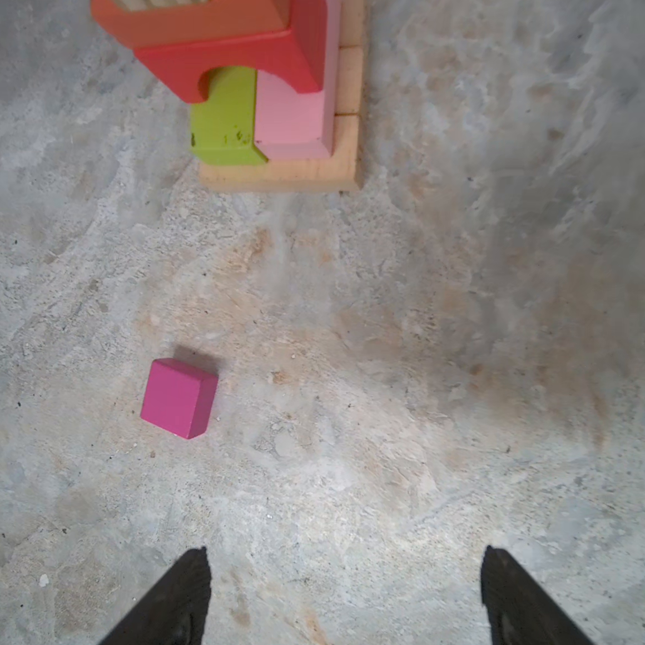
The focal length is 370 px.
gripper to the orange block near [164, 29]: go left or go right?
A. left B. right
A.
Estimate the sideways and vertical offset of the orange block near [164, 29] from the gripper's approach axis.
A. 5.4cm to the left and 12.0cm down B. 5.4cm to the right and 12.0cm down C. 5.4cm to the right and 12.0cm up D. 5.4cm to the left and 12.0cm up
D.
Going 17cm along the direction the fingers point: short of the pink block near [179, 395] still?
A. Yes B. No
B.
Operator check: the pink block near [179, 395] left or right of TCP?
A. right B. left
B.
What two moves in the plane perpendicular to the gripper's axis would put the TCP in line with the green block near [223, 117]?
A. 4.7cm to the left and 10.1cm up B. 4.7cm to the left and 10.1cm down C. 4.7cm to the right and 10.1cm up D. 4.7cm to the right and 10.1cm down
A.
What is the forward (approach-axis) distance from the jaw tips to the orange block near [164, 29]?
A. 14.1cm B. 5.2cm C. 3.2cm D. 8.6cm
D.
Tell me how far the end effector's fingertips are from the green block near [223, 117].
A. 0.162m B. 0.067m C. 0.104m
A.
